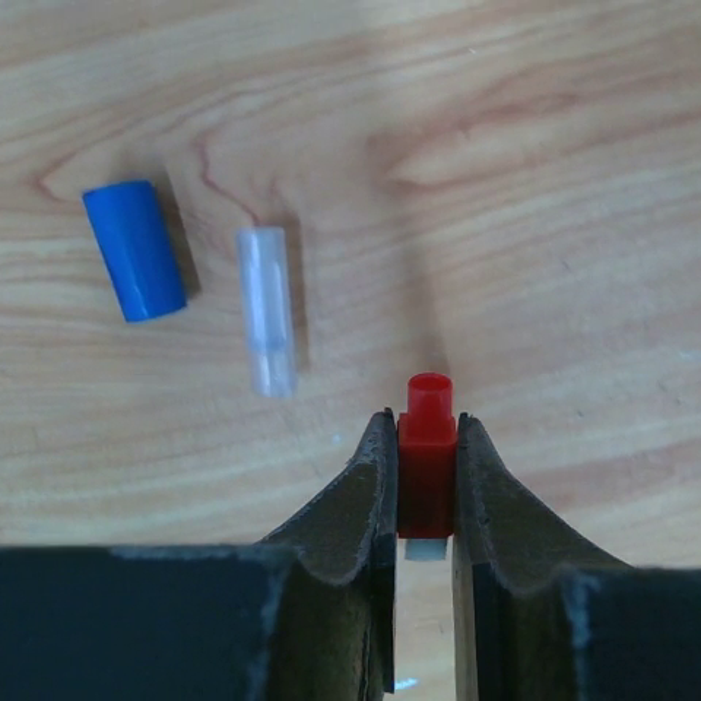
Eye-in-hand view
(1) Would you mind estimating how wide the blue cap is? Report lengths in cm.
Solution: Roughly 1.5 cm.
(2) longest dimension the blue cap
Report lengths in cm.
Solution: 3.0 cm.
